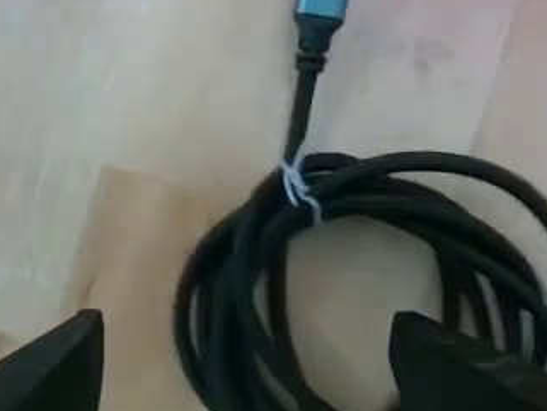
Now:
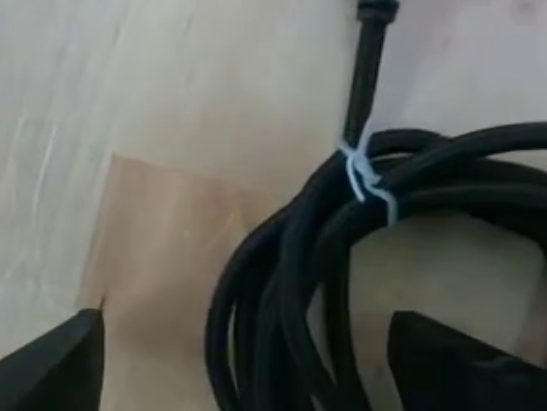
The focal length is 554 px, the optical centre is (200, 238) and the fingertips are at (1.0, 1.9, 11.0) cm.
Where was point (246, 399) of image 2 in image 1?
[205, 364]
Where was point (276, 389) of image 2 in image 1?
[229, 353]
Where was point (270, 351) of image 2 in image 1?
[224, 325]
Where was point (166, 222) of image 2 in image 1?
[142, 220]
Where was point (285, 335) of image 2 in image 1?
[236, 312]
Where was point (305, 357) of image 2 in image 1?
[251, 325]
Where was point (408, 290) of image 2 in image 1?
[331, 277]
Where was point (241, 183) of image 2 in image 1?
[202, 190]
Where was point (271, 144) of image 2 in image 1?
[226, 159]
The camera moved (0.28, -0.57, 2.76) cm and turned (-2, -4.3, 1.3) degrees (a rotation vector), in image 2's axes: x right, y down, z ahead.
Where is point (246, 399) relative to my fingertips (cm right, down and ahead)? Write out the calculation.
Same point in image 1: (205, 364)
Lens distortion: small
With the camera's turn undone = (205, 364) rotated by (2, 4.3, -1.3) degrees = (249, 344)
Disparity in y = 344 − 399 = -55 px
Pixels from centre = 344 − 238 = 106 px
Depth = (focal length × move down − pixels from centre × move ahead) / disparity = (554 × (-0.57) − 106 × 2.76) / (-55) = (-315.78 − 292.56) / (-55) = -608.34 / (-55) = 11.1 cm
Right of the camera = (x − centre x) × depth / focal length = (246 − 200) × 11.1 / 554 = 0.9 cm
Down from the camera = (y − centre y) × depth / focal length = (399 − 238) × 11.1 / 554 = 3.2 cm
From the fingertips = (right, down, depth) − fingertips = (0.9, 3.2, 11.1) − (1.0, 1.9, 11.0) = (-0.1, 1.3, 0.1) cm
Between the fingers? maybe
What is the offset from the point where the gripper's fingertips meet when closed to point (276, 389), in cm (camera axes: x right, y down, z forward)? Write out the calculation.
Same point in image 1: (229, 353)
Lens distortion: small
With the camera's turn undone = (229, 353) rotated by (2, 4.3, -1.3) degrees = (273, 333)
Disparity in y = 333 − 389 = -56 px
Pixels from centre = 333 − 238 = 95 px
Depth = (focal length × move down − pixels from centre × move ahead) / disparity = (554 × (-0.57) − 95 × 2.76) / (-56) = (-315.78 − 262.2) / (-56) = -577.98 / (-56) = 10.3 cm
Right of the camera = (x − centre x) × depth / focal length = (276 − 200) × 10.3 / 554 = 1.4 cm
Down from the camera = (y − centre y) × depth / focal length = (389 − 238) × 10.3 / 554 = 2.8 cm
From the fingertips = (right, down, depth) − fingertips = (1.4, 2.8, 10.3) − (1.0, 1.9, 11.0) = (0.4, 0.9, -0.7) cm
Between the fingers? yes
